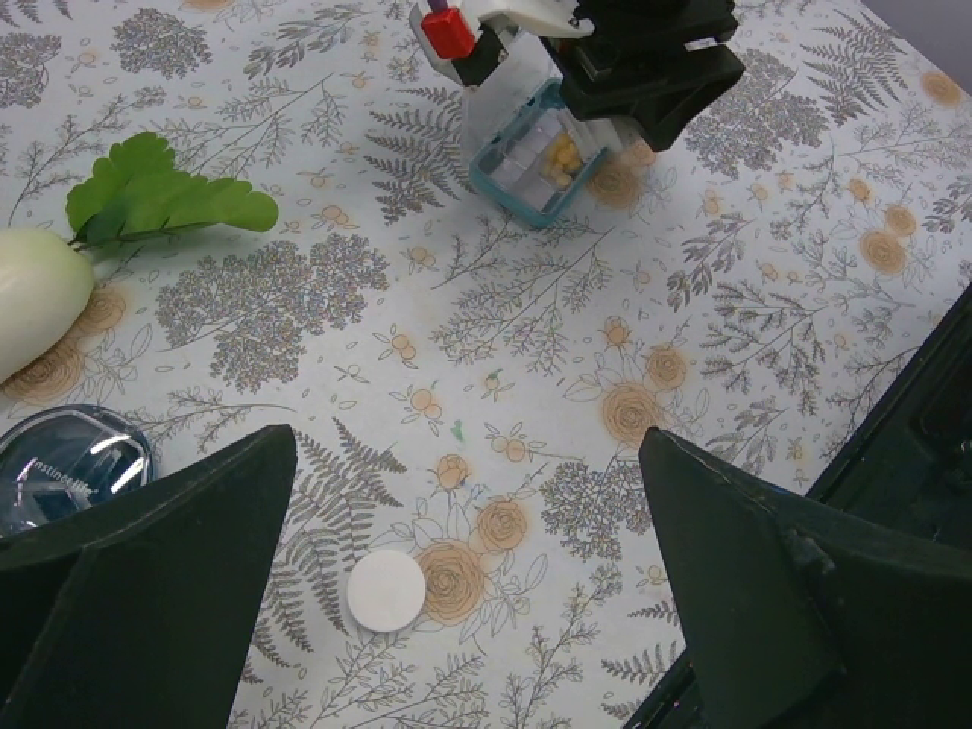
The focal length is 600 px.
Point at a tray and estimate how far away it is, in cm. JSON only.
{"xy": [524, 167], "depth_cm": 40.7}
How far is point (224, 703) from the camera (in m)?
0.109
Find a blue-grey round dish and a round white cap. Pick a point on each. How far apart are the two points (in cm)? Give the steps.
Blue-grey round dish: pixel (63, 473), depth: about 27.5 cm
Round white cap: pixel (386, 588), depth: about 29.8 cm
Difference across the image: about 16.0 cm
Depth difference = 29.8 - 27.5 = 2.3 cm
Distance = sqrt(difference across the image^2 + depth difference^2) = sqrt(16.0^2 + 2.3^2) = 16.2 cm
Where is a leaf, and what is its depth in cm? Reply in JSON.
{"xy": [160, 198], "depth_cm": 31.5}
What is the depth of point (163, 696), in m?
0.087
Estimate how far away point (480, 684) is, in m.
0.293
